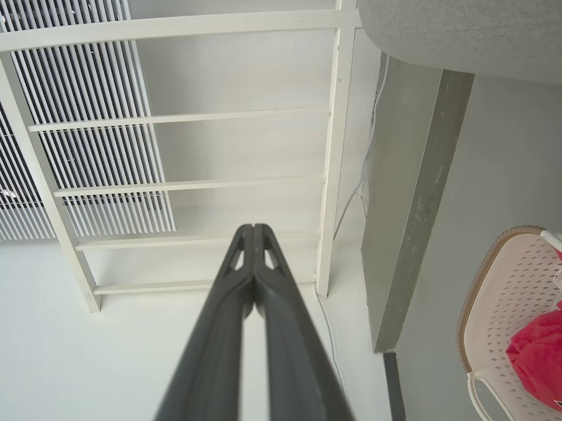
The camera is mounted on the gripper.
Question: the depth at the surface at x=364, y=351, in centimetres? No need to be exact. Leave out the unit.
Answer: 105

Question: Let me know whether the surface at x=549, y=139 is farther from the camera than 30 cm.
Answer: Yes

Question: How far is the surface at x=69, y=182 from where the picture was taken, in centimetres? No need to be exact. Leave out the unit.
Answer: 80

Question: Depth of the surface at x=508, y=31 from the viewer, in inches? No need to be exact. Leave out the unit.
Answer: 8

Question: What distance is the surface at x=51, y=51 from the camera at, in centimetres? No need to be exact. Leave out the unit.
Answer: 65

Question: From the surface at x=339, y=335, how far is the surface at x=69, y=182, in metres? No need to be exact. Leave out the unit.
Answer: 1.04

